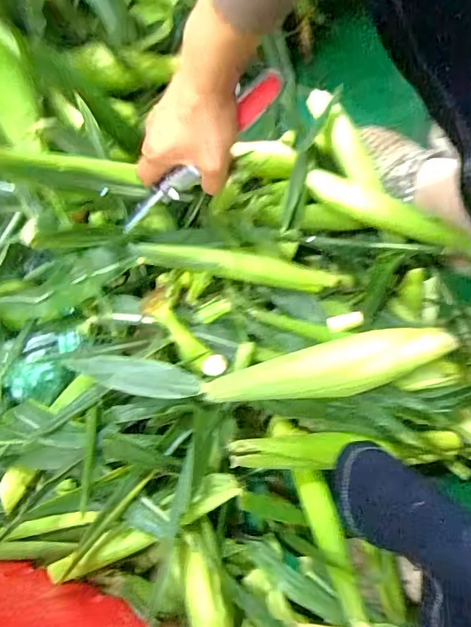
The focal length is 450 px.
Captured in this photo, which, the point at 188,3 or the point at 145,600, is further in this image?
the point at 188,3

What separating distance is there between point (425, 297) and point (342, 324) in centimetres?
14.4

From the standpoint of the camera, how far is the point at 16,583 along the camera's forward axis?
36.9 cm

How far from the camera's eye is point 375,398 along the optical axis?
400 millimetres

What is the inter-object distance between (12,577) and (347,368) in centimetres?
34.0

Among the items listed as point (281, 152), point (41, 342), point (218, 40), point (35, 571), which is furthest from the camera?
point (281, 152)

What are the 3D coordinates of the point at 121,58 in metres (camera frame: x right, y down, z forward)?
(-0.127, -0.286, 0.531)

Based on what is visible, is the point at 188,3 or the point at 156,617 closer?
the point at 156,617

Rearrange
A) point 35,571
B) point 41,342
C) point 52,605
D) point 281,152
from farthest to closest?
1. point 281,152
2. point 41,342
3. point 35,571
4. point 52,605

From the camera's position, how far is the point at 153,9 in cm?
55.3

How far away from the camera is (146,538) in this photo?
1.217ft

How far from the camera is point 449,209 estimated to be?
0.497 m

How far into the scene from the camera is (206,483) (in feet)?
1.292

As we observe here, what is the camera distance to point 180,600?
0.369m

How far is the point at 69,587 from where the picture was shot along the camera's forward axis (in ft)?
1.213

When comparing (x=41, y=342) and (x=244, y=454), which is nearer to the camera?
(x=244, y=454)

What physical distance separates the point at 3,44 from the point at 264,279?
13.24 inches

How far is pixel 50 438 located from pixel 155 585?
162 mm

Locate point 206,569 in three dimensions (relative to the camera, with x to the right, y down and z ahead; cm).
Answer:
(-2.4, 21.3, 36.2)

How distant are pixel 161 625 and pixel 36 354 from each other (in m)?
0.282

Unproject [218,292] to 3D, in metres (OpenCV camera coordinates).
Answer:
(-0.018, -0.022, 0.468)

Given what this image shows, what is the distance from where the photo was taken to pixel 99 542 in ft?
1.208

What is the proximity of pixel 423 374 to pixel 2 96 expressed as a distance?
47.7 cm
